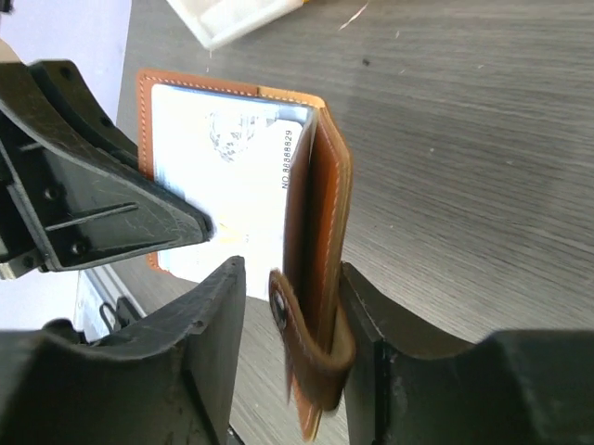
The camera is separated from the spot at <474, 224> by 21.6 cm.
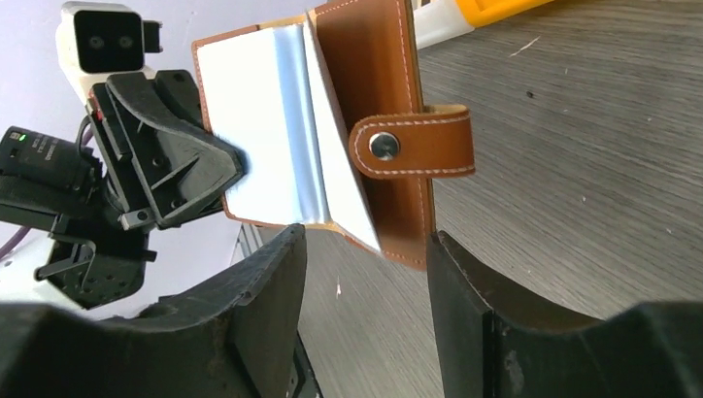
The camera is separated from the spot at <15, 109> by 60.4 cm.
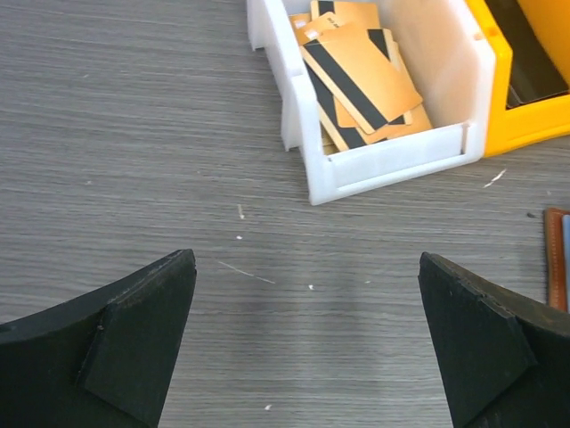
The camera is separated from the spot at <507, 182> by 27.2 cm.
